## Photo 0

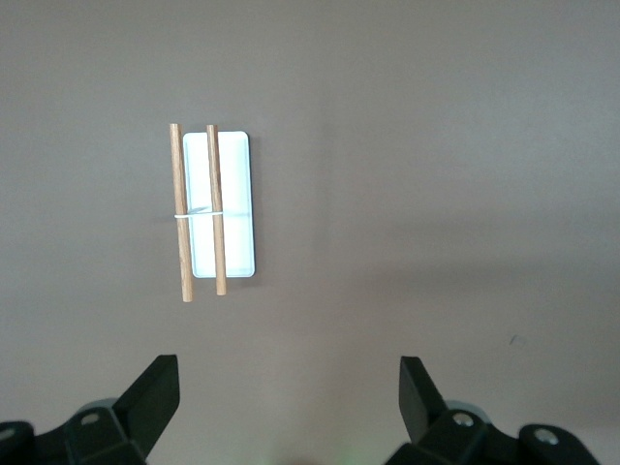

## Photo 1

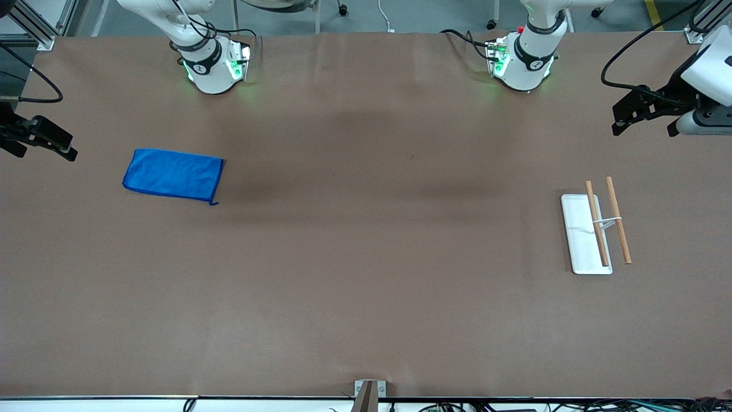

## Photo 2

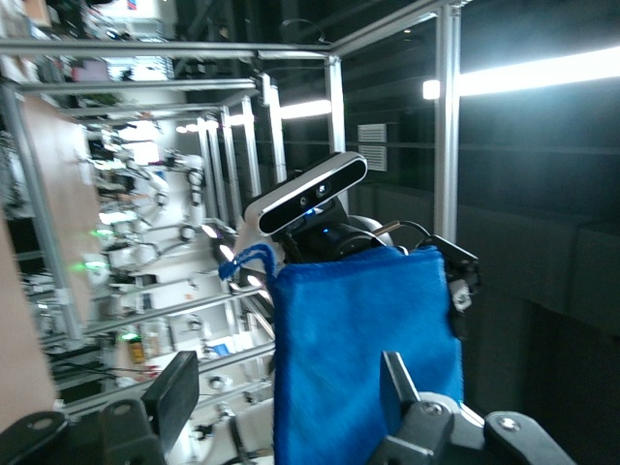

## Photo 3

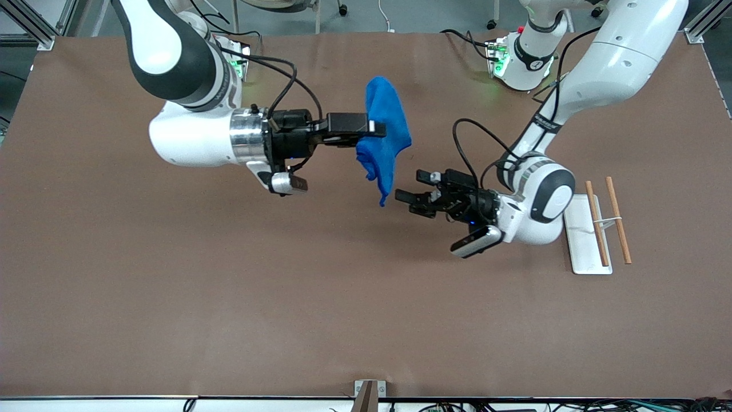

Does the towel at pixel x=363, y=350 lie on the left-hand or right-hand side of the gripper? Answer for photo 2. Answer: right
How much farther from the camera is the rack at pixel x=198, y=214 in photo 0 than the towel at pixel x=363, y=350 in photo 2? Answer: 10.6 inches
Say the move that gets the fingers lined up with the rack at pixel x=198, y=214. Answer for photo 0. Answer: left 5.8 inches, up 2.4 inches
